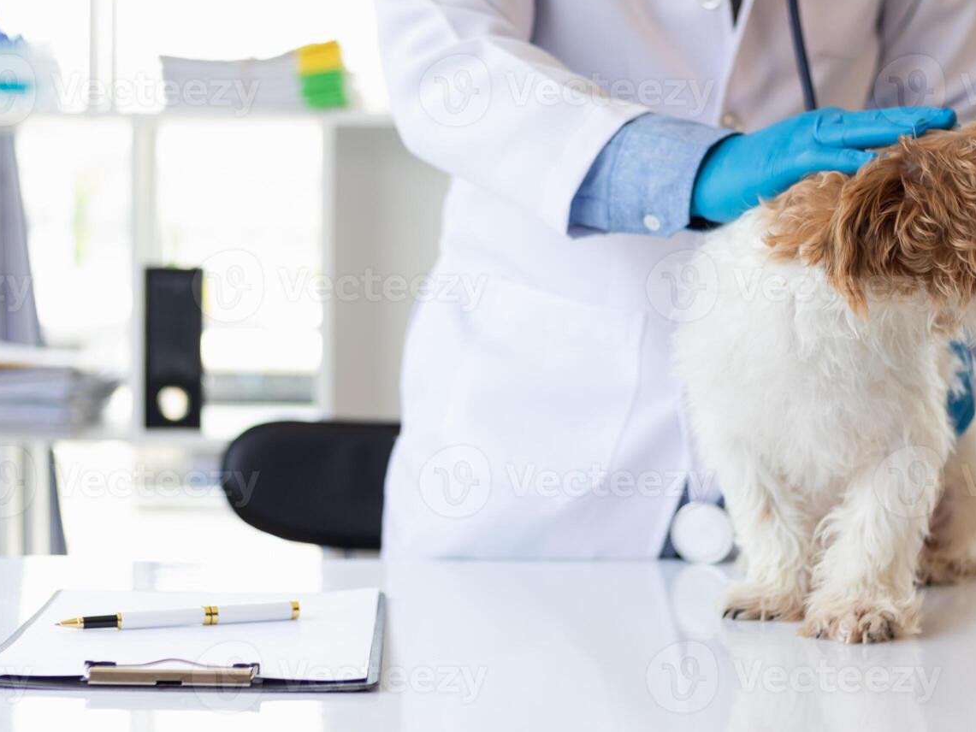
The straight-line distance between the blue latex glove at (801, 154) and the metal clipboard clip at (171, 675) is 46.5 cm.
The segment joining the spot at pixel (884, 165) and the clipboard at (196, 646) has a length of 48.1 cm.
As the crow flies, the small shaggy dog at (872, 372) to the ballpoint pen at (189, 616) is 43.9 cm.
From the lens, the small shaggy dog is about 109.3 cm away.
